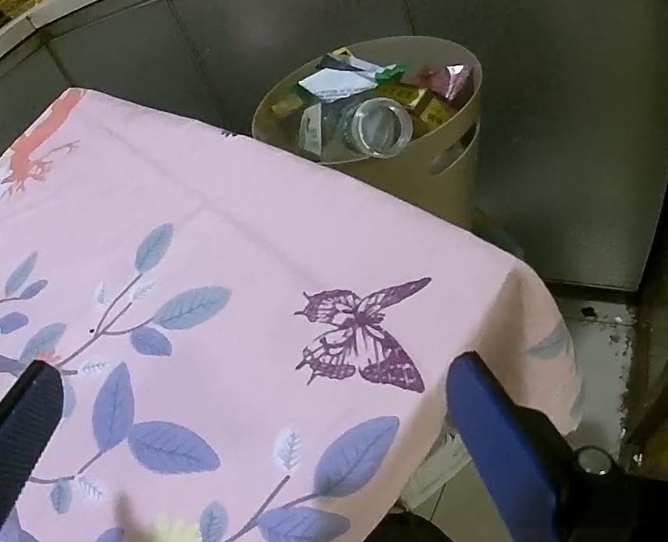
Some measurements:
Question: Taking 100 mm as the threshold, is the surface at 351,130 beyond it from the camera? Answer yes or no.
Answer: yes

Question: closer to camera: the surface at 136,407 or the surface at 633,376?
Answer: surface at 136,407

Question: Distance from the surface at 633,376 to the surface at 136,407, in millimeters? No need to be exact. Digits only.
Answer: 810

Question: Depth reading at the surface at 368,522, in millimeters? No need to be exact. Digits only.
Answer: 186

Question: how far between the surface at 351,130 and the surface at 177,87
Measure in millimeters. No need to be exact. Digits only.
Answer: 578

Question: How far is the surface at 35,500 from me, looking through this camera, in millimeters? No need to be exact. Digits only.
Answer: 202

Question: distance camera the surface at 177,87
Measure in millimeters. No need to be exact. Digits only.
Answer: 771

